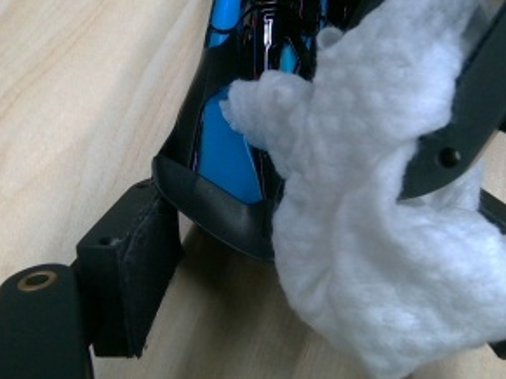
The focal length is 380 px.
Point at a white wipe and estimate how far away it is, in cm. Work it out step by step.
Location: (409, 282)
Edge pixels: (344, 34), (451, 352)
Size in pixels = √((451 − 344)² + (352 − 34)²) = 336 px
Real size ≈ 4.7 cm
Depth = focal length × real size ÷ size in pixels = 380 × 4.7 ÷ 336 = 5.3 cm
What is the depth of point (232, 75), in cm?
8.3
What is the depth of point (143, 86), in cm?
12.8
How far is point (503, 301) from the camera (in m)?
0.04
